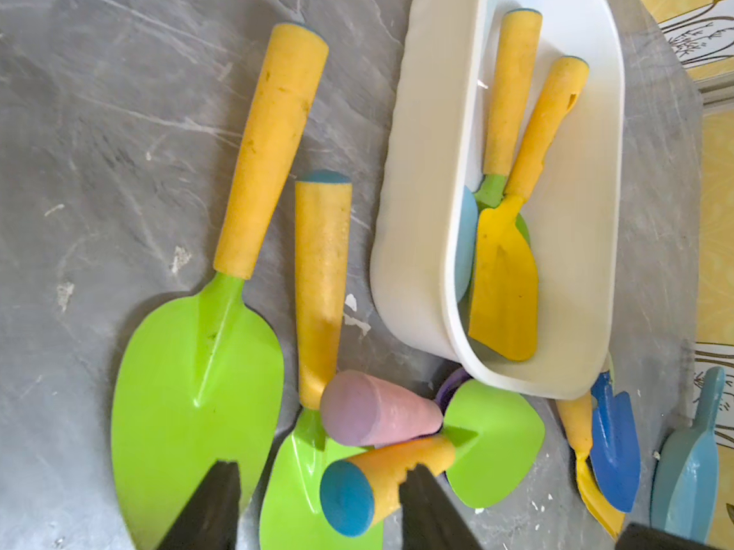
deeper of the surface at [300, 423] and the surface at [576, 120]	The surface at [576, 120]
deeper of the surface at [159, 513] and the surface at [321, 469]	The surface at [321, 469]
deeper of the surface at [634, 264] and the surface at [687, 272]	The surface at [687, 272]
